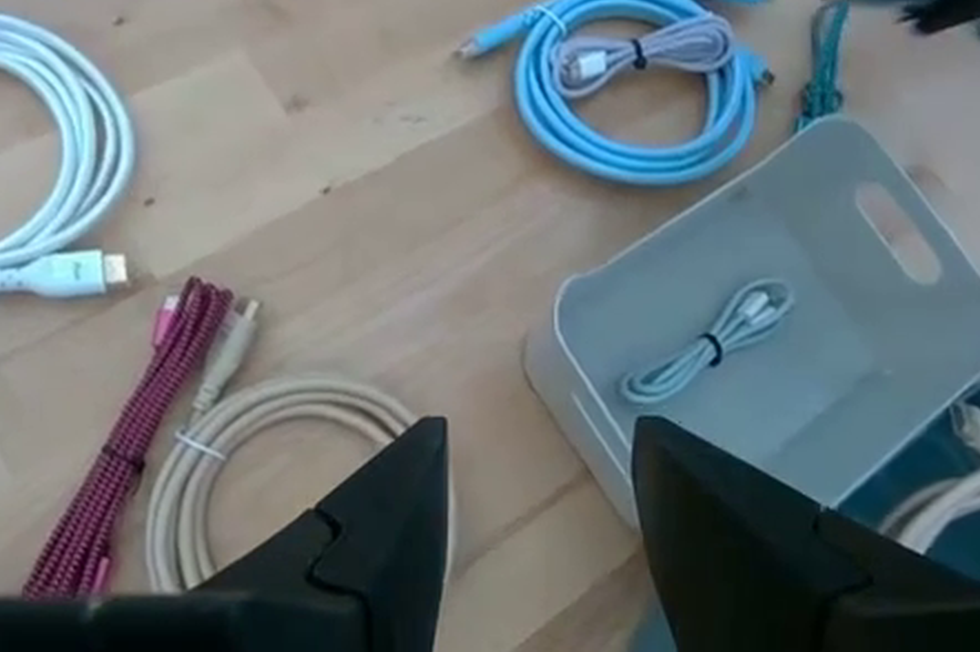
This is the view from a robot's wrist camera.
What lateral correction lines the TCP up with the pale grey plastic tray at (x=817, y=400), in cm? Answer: 17.7 to the right
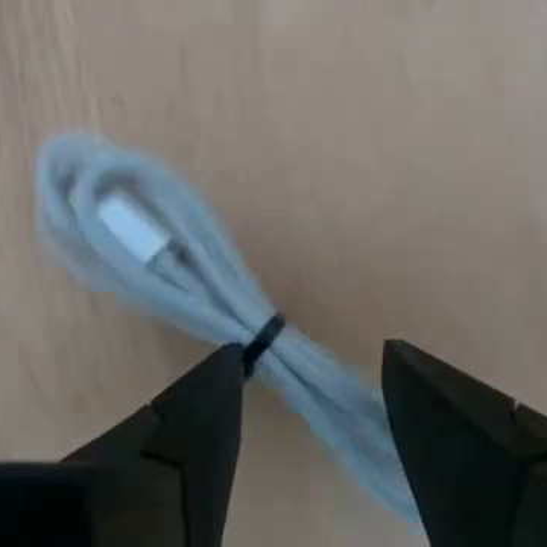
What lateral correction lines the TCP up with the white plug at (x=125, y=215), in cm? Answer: 4.5 to the left
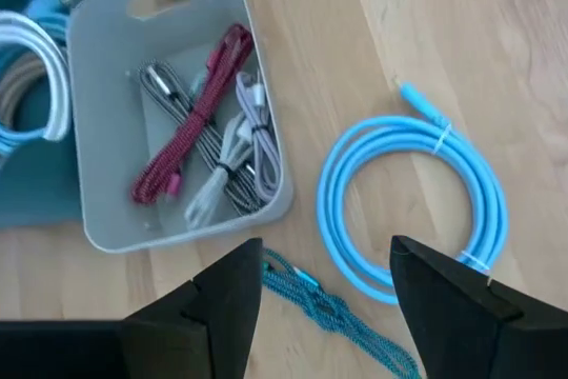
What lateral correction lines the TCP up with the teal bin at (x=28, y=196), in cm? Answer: 20.5 to the left
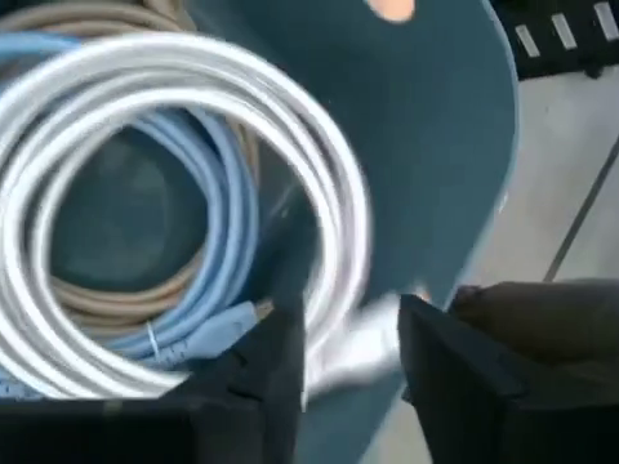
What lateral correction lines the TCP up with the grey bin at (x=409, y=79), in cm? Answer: 3.4 to the right
